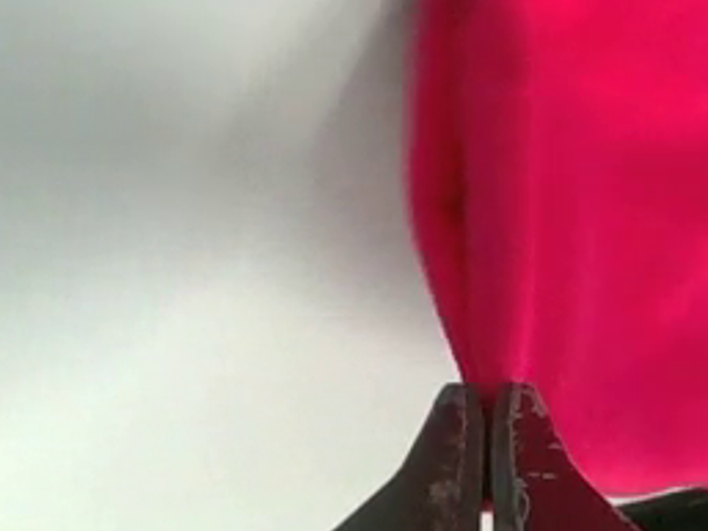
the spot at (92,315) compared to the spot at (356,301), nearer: The spot at (92,315).
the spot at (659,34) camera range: 21.1 centimeters.
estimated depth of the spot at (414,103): 18.6 centimeters.
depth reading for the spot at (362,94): 17.8 centimeters.
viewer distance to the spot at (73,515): 19.0 centimeters.
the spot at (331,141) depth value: 17.9 centimeters.
